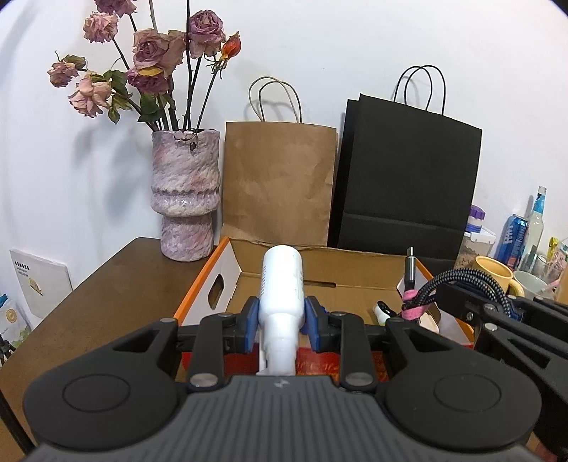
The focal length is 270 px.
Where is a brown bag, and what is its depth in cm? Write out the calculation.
Location: (279, 185)
Edges: (224, 157), (334, 164)
Size in pixels = sqrt((334 - 224)^2 + (164 - 157)^2) = 110 px
Physical size: about 20.6 cm
Depth = focal length * physical size / size in pixels = 270 * 20.6 / 110 = 50.6 cm
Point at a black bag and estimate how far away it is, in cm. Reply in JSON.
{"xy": [408, 185], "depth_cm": 41.2}
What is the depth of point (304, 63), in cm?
44.2
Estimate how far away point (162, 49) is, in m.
0.258
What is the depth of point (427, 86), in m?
0.438
